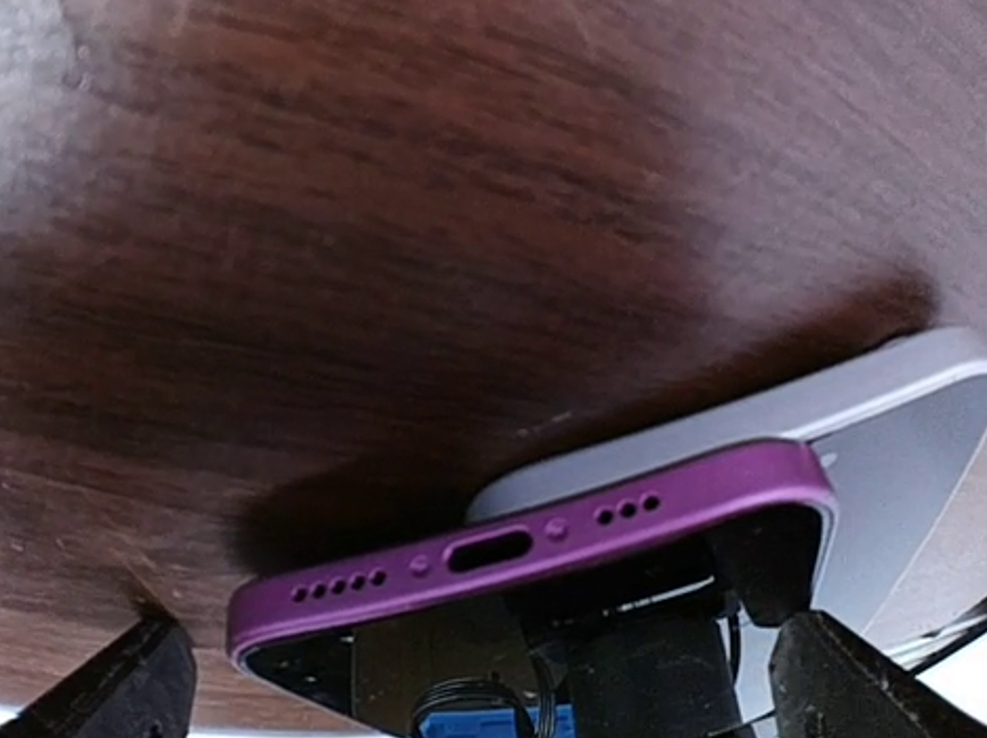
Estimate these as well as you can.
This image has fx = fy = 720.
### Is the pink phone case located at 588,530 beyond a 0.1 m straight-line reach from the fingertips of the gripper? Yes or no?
no

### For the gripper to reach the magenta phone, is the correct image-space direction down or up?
up

